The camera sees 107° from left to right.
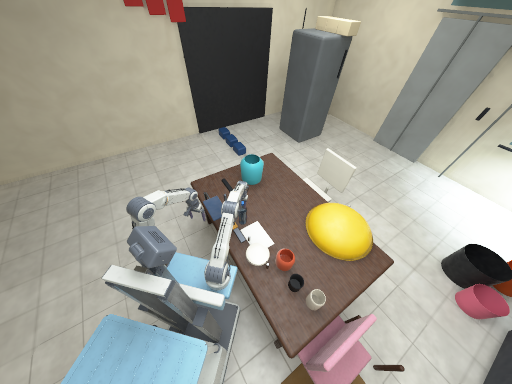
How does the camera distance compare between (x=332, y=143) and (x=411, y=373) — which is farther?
(x=332, y=143)

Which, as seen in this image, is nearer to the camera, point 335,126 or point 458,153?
point 458,153

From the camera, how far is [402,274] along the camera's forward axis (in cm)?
218.6

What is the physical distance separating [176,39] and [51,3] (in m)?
1.338

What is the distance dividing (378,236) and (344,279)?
58.66 inches

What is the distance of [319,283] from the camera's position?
53.89 inches

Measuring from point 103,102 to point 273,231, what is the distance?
3265 millimetres

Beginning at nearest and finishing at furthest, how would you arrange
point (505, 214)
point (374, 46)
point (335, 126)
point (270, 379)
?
point (270, 379)
point (505, 214)
point (374, 46)
point (335, 126)

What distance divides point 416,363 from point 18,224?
4662mm

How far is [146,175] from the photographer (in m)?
3.121

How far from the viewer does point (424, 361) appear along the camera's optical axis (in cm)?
167.3

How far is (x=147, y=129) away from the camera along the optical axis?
11.372 ft

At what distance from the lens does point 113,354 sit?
0.776 m

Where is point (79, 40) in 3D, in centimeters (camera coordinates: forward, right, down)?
(237.3, -222.3, -190.8)

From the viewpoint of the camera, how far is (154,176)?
10.211ft

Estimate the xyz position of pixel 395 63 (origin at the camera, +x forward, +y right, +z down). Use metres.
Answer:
(3.411, 2.526, -2.327)

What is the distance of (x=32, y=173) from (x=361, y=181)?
17.516 ft

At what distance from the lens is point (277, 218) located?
5.706 ft

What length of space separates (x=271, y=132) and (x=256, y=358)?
3796 mm

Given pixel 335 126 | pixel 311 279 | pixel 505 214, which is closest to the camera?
pixel 311 279

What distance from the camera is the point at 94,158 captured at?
330.0 cm

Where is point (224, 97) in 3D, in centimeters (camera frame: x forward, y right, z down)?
(382.6, -64.0, -191.9)

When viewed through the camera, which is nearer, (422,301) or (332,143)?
(422,301)
